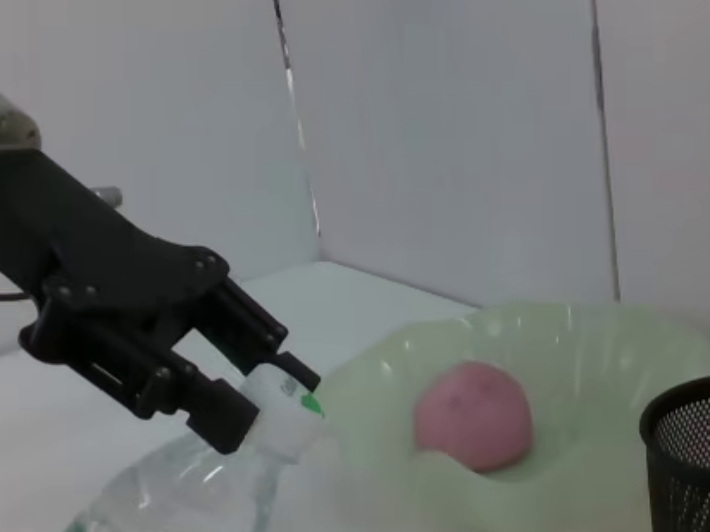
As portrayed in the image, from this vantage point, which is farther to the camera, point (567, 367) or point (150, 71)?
point (150, 71)

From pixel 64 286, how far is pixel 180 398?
54 mm

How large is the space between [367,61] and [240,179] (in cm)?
18.7

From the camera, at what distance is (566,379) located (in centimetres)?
61.6

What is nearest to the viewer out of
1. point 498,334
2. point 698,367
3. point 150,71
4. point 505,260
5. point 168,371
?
point 168,371

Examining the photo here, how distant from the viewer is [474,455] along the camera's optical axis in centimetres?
55.2

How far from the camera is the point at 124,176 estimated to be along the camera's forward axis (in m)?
0.903

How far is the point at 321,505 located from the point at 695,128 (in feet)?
0.955

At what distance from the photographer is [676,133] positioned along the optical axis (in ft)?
1.914

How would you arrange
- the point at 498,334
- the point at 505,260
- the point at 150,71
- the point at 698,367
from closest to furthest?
1. the point at 698,367
2. the point at 498,334
3. the point at 505,260
4. the point at 150,71

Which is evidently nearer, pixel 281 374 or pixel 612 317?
pixel 281 374

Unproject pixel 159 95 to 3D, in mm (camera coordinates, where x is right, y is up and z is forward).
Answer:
(-164, 144, 903)

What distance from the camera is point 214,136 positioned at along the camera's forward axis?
0.934 m

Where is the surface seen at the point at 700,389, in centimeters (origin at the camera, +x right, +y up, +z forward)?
(13.1, -4.7, 38.8)

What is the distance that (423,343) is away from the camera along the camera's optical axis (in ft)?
2.078

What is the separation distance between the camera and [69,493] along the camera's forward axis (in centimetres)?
61.8

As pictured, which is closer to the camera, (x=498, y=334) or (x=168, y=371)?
(x=168, y=371)

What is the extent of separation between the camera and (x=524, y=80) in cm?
68.0

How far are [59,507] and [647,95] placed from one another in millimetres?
407

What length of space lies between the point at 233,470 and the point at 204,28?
0.609 meters

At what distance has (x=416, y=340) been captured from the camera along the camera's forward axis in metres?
0.634

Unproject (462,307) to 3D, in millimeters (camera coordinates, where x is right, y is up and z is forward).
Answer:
(85, -33, 822)

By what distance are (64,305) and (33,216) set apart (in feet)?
0.132
